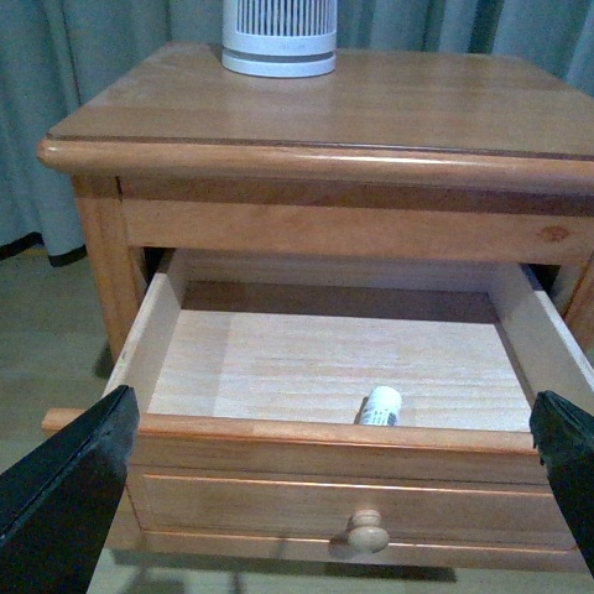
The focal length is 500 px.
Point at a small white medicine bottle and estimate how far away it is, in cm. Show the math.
Pixel: (379, 404)
Endpoints: (361, 405), (400, 405)
Apparent span = 400 - 361 = 39 px
Actual span: about 3.0 cm
Distance = focal length * actual span / apparent span = 500 * 3.0 / 39 = 38.5 cm
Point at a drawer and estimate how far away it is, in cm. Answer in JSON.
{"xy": [324, 451], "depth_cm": 27.3}
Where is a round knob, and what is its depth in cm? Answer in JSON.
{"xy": [369, 535], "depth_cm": 30.0}
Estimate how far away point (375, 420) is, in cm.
38.3
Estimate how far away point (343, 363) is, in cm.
47.0
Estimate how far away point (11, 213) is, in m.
1.07
